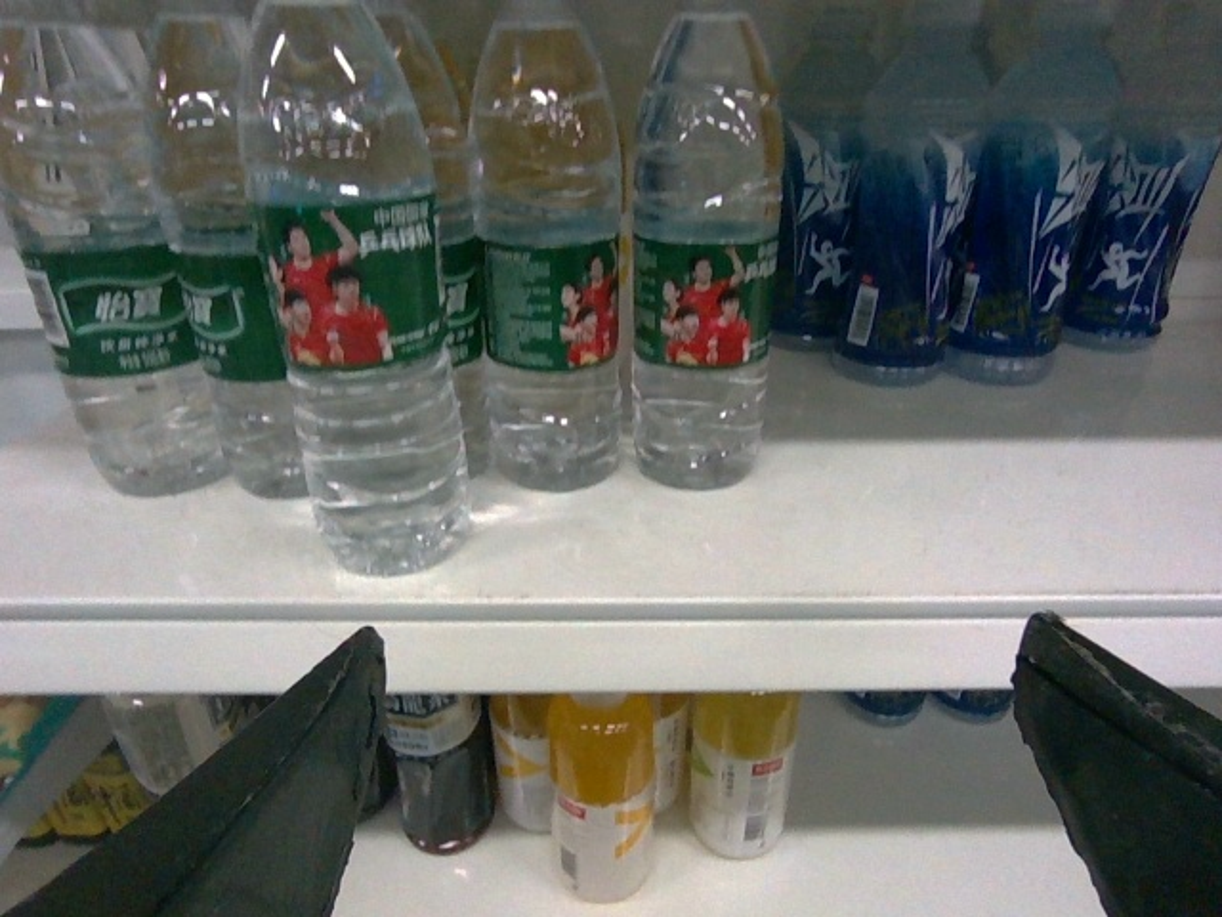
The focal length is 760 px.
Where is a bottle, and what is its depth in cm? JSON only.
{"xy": [545, 134], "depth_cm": 28.9}
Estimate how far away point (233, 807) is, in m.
0.068
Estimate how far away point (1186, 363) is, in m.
0.507
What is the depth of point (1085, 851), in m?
0.089
